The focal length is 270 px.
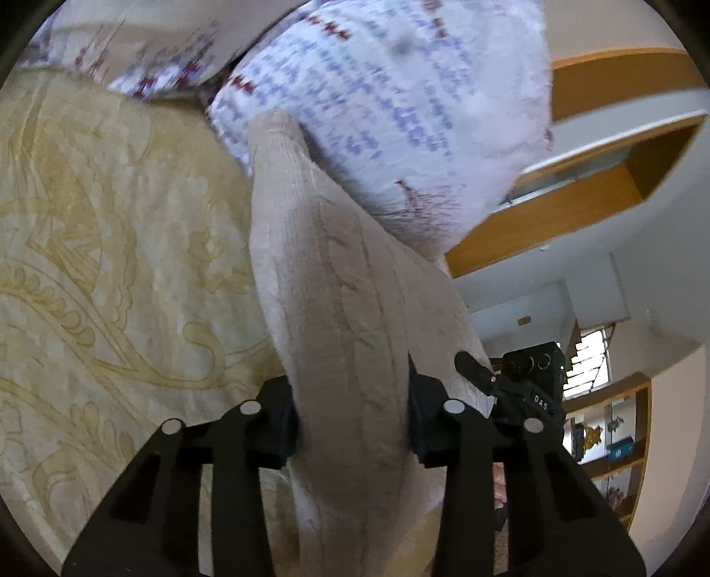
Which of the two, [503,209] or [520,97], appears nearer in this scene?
[520,97]

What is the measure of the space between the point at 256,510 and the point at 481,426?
0.218 ft

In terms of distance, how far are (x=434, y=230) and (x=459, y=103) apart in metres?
0.15

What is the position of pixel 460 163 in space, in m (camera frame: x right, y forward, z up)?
(0.103, 0.229, 0.122)

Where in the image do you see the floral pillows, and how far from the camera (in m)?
[381, 102], 0.158 m

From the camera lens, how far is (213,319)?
0.11m

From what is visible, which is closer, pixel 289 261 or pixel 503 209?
pixel 289 261

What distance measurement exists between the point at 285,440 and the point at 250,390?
53mm

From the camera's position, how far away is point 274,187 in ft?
0.33

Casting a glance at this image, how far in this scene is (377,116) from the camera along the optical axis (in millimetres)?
165

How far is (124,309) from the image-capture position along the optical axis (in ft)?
0.26

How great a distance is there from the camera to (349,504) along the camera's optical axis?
79 millimetres

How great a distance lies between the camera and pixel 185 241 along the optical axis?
0.11 m

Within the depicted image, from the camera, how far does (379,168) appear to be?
20.2 centimetres

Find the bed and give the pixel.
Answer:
(111,248)

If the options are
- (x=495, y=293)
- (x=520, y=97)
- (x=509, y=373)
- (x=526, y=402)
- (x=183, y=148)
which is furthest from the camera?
(x=495, y=293)

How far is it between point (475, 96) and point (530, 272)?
4.10 meters

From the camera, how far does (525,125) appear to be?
9.49 inches

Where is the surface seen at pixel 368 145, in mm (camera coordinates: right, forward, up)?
(11, 181, 107)
